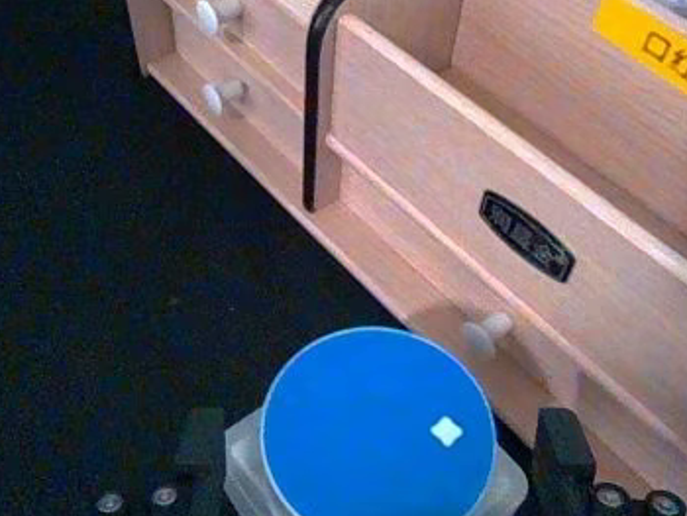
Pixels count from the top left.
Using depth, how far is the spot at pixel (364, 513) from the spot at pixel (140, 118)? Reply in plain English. 8 in
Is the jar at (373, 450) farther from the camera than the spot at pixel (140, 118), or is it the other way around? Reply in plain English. Probably the spot at pixel (140, 118).
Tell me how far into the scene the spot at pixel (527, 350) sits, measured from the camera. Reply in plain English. 9 in or so.
